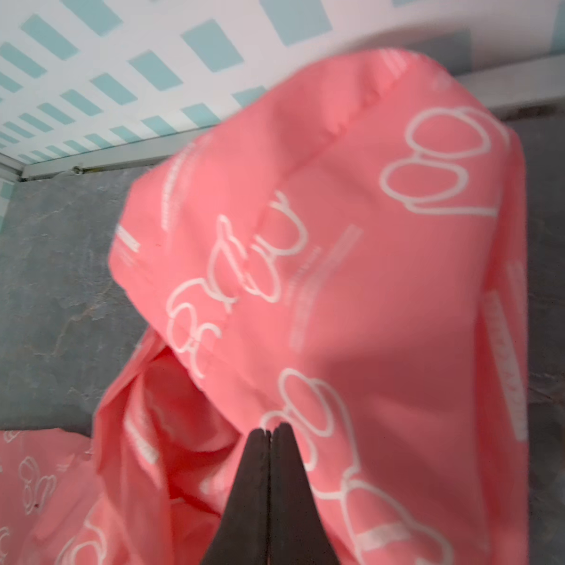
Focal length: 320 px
Prompt: Is the hood at pixel (335, 244) leftward or rightward of the gripper?
Response: right

Prompt: what depth is the hood at pixel (335, 244) at
Give it in m.
Response: 0.10 meters

Prompt: From the hand camera, give the hood at pixel (335, 244)'s vertical offset from the gripper centerline. Give it in m.
Response: up: 0.05 meters

